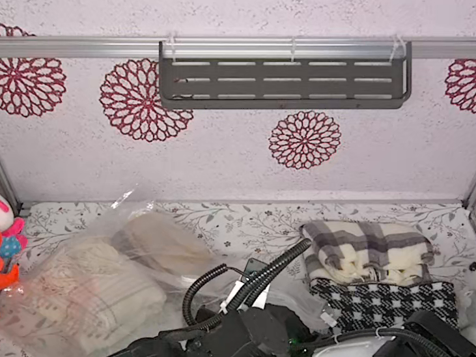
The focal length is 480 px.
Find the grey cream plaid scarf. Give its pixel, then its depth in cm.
(382, 253), 105.9 cm
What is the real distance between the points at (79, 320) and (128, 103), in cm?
47.9
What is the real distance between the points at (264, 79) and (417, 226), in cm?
54.1
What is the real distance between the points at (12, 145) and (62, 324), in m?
0.459
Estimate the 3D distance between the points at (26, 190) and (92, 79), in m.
0.391
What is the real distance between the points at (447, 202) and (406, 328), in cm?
77.5
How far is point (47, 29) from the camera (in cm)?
93.1
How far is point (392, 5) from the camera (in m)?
0.902
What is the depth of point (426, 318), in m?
0.576
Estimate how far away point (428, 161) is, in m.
1.186
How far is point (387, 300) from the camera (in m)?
0.986
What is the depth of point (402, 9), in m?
0.911
